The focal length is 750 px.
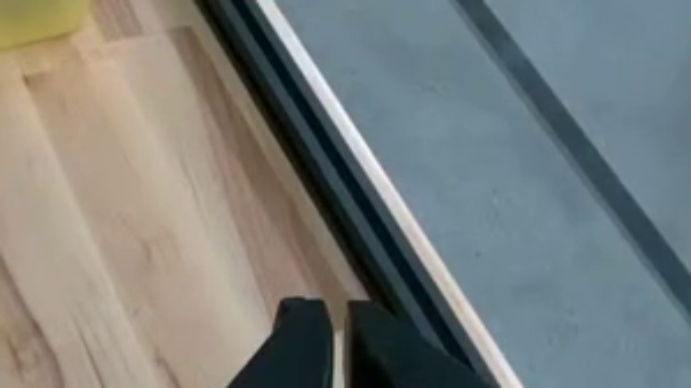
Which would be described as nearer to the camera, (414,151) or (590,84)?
(414,151)

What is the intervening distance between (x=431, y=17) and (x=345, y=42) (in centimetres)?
24.9

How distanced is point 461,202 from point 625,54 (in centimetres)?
70.8

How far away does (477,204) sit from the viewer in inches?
58.15

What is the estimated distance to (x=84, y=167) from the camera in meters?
0.31

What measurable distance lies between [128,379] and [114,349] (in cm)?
1.3

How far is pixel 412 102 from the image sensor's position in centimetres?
157.3

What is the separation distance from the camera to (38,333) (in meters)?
0.27

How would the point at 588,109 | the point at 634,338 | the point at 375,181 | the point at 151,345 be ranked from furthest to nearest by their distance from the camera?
the point at 588,109 > the point at 634,338 > the point at 375,181 > the point at 151,345

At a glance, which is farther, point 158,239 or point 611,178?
point 611,178

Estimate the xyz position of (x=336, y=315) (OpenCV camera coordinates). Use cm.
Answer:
(-0.4, 5.0, 30.9)

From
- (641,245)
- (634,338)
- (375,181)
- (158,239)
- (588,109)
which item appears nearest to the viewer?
(158,239)

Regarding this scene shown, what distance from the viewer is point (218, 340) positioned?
28.8 centimetres

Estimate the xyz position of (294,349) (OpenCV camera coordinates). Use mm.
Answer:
(-6, 18, 87)

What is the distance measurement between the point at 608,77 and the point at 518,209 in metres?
0.52

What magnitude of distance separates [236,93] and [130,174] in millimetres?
70

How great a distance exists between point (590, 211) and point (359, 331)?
154.5 centimetres

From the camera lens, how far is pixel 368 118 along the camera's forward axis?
1.51 meters

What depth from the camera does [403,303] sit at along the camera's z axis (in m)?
0.31

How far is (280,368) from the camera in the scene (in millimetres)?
82

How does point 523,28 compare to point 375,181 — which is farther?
point 523,28

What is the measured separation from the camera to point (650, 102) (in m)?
1.81

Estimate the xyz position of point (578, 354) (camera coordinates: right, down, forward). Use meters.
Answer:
(0.409, 0.285, 1.362)
